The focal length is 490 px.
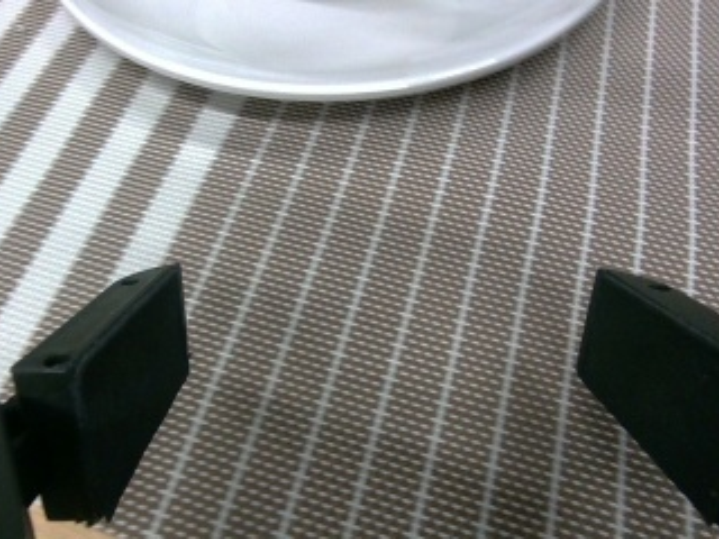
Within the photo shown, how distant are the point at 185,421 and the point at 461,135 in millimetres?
105

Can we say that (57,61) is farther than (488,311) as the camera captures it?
Yes

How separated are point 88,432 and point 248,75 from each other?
0.327ft

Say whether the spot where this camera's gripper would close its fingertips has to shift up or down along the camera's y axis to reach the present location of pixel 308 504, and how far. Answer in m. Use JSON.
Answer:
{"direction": "down", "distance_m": 0.040}

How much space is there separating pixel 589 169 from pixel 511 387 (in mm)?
66

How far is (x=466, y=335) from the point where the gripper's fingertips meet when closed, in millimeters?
24

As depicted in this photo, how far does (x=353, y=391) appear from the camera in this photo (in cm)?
11.1

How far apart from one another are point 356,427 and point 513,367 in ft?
0.127

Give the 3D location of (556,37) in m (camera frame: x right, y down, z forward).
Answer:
(0.053, -0.063, 0.135)

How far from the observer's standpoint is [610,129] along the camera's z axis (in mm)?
143

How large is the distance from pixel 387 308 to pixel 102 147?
0.315ft

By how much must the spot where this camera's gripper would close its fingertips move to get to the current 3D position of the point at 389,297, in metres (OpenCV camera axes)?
(0.005, -0.002, 0.008)

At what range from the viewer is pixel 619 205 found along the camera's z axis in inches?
5.21

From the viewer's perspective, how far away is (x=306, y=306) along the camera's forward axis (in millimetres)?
119

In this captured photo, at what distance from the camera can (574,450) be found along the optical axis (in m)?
0.106

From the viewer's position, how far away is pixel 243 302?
0.391 feet

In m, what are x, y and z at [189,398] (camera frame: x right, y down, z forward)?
(-0.039, 0.030, 0.109)

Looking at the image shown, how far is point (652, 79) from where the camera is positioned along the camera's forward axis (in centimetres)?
15.1

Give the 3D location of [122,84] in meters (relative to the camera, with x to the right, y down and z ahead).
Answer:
(-0.075, -0.058, 0.149)

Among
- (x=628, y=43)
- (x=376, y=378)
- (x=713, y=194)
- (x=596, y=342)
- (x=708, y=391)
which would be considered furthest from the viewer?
(x=628, y=43)

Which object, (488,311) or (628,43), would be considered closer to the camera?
(488,311)

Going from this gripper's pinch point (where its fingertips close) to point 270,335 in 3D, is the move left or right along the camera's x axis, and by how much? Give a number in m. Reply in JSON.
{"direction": "left", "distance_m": 0.024}

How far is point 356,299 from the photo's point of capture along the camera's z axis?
120 millimetres

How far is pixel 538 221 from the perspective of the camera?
0.426 feet

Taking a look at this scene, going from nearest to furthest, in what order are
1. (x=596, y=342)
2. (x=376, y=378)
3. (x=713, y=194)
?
(x=596, y=342), (x=376, y=378), (x=713, y=194)

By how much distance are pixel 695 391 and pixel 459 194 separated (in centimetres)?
7.5

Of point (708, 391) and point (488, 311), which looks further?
point (488, 311)
